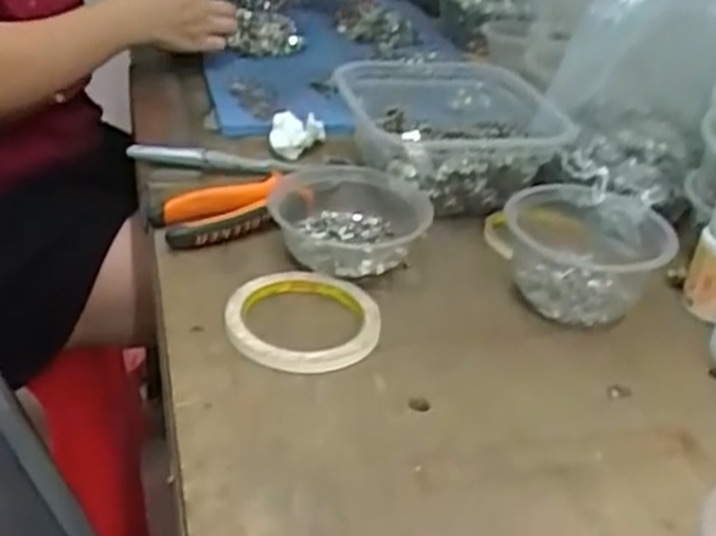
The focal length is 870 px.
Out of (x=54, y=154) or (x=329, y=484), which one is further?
(x=54, y=154)

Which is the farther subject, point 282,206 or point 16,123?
point 16,123

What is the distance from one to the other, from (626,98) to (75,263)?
1.824ft

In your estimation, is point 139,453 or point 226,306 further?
point 139,453

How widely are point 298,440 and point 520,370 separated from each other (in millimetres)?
150

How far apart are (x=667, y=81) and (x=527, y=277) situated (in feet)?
0.87

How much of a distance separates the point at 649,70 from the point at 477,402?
1.209ft

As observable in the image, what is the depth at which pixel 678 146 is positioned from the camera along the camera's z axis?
0.73 m

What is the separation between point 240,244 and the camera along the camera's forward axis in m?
0.63

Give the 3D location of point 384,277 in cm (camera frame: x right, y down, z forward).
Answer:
(1.9, 0.6, 60.6)

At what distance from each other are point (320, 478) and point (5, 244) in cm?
57.4

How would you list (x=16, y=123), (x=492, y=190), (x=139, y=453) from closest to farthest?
(x=492, y=190) < (x=16, y=123) < (x=139, y=453)

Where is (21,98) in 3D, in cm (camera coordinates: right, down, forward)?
(-31.6, -16.0, 82.7)

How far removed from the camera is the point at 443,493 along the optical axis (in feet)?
1.47

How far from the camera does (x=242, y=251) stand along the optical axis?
628mm

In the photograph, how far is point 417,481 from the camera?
0.45m

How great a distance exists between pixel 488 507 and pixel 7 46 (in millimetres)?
569

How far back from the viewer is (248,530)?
422 mm

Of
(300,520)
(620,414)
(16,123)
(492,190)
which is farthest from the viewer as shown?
(16,123)

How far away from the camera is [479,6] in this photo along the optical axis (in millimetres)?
1089

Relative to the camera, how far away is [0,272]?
2.904 ft

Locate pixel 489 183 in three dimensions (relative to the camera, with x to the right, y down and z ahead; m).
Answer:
(0.104, -0.067, 0.680)

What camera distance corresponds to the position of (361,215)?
654 mm
